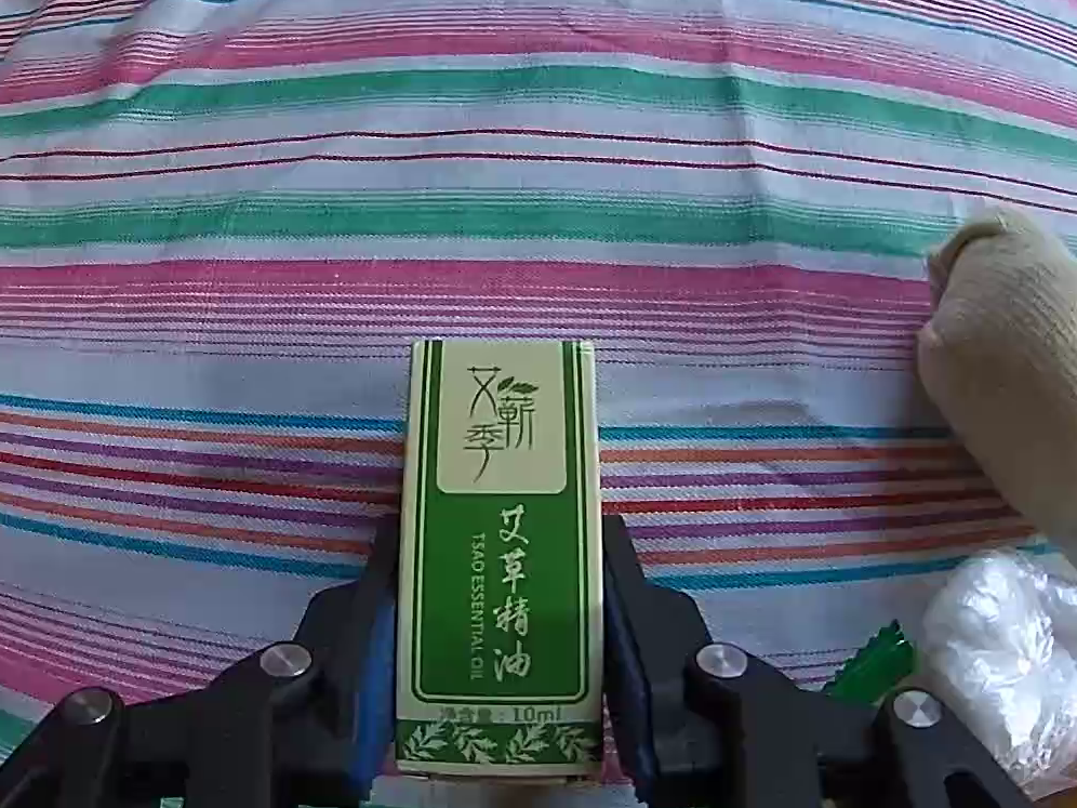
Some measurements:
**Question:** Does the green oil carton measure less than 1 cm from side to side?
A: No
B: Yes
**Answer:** A

